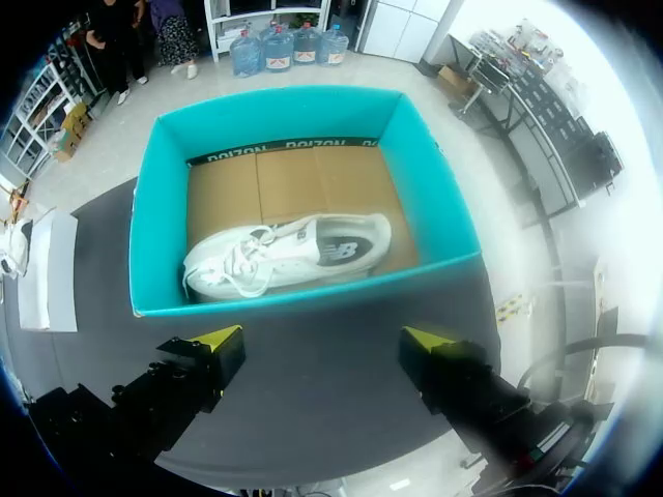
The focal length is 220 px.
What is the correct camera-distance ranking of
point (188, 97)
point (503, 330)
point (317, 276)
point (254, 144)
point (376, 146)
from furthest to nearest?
point (188, 97)
point (503, 330)
point (376, 146)
point (254, 144)
point (317, 276)

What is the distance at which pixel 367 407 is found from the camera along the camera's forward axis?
299 mm

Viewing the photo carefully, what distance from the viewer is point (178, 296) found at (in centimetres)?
25.9

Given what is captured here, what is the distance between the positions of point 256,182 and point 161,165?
17.5 cm

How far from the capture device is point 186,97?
1.332m

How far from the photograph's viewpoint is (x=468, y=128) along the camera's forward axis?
1670 millimetres

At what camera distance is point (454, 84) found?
5.391 ft

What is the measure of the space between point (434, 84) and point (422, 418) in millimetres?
2997

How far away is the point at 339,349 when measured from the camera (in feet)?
1.051

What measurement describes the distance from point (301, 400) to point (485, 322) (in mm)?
402

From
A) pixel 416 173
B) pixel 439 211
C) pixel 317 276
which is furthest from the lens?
pixel 416 173

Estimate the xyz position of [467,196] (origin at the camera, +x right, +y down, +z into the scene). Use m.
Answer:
(1.116, -0.427, 1.409)

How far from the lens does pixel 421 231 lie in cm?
34.9

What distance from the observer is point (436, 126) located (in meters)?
1.566

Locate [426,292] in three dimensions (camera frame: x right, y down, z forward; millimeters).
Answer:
(184, 76, 362)

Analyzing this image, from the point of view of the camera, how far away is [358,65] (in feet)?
5.501

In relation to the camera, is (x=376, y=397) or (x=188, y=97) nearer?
(x=376, y=397)

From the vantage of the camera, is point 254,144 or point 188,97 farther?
point 188,97

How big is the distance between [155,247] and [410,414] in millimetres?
494

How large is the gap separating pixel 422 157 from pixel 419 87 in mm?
2333

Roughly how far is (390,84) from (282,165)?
6.878 ft

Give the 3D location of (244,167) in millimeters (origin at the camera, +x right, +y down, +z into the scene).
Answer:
(-148, -155, 367)

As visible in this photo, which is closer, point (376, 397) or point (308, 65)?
point (376, 397)
